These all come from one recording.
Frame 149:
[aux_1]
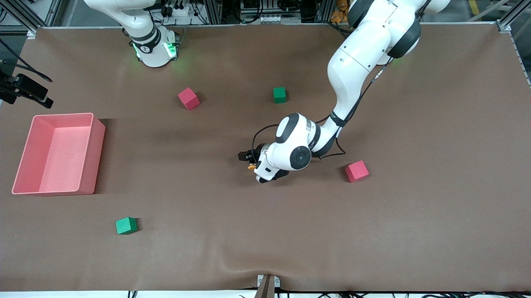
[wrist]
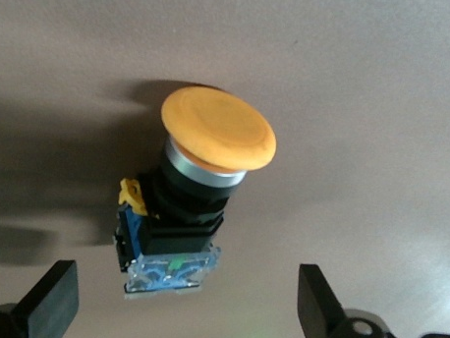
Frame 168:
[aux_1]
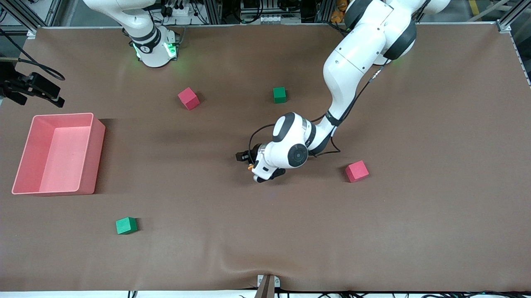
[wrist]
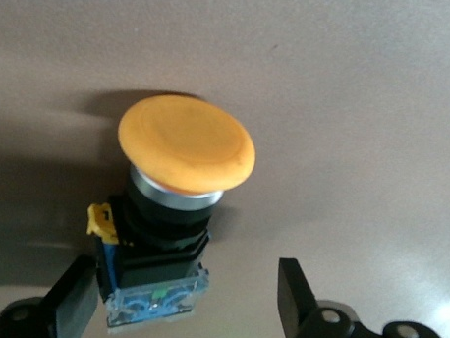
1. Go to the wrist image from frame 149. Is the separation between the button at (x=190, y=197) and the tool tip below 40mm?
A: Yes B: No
B: No
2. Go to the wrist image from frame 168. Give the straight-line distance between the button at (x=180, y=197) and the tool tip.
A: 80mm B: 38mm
A: 80mm
